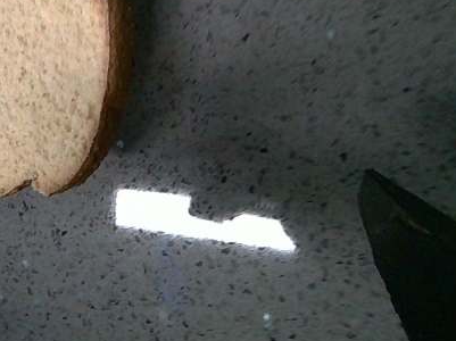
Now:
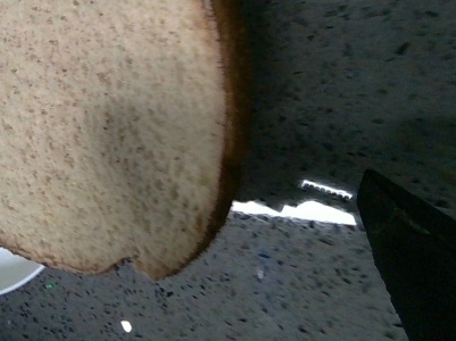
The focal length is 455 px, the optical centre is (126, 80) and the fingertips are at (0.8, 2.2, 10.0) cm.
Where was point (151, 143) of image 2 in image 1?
[54, 90]
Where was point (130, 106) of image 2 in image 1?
[40, 61]
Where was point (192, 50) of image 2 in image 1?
[90, 18]
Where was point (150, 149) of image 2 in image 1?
[53, 94]
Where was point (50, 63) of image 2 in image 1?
out of view
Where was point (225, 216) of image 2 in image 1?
[106, 148]
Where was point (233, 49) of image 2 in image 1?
[119, 19]
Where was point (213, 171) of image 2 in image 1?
[97, 108]
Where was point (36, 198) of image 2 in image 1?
out of view
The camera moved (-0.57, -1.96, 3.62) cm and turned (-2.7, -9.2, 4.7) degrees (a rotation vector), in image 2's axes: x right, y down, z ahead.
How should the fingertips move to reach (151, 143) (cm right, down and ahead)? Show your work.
In image 1: (54, 90)
Lens distortion: small
Corrected for the turn = (54, 90) rotated by (2.7, 9.2, -4.7) degrees = (128, 71)
Disparity in y = 71 − 143 = -72 px
Pixels from centre = 71 − 80 = -9 px
Depth = (focal length × move down − pixels from centre × move ahead) / disparity = (455 × (-1.96) − (-9) × 3.62) / (-72) = (-891.8 − (-32.58)) / (-72) = -859.22 / (-72) = 11.9 cm
Right of the camera = (x − centre x) × depth / focal length = (151 − 126) × 11.9 / 455 = 0.7 cm
Down from the camera = (y − centre y) × depth / focal length = (143 − 80) × 11.9 / 455 = 1.6 cm
Offset = (right, down, depth) − fingertips = (0.7, 1.6, 11.9) − (0.8, 2.2, 10.0) = (-0.1, -0.6, 1.9) cm
Between the fingers? no
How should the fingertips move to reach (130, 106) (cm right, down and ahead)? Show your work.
In image 1: (40, 61)
Lens distortion: small
Corrected for the turn = (40, 61) rotated by (2.7, 9.2, -4.7) degrees = (112, 44)
Disparity in y = 44 − 106 = -62 px
Pixels from centre = 44 − 80 = -36 px
Depth = (focal length × move down − pixels from centre × move ahead) / disparity = (455 × (-1.96) − (-36) × 3.62) / (-62) = (-891.8 − (-130.32)) / (-62) = -761.48 / (-62) = 12.3 cm
Right of the camera = (x − centre x) × depth / focal length = (130 − 126) × 12.3 / 455 = 0.1 cm
Down from the camera = (y − centre y) × depth / focal length = (106 − 80) × 12.3 / 455 = 0.7 cm
Offset = (right, down, depth) − fingertips = (0.1, 0.7, 12.3) − (0.8, 2.2, 10.0) = (-0.7, -1.5, 2.3) cm
Between the fingers? no
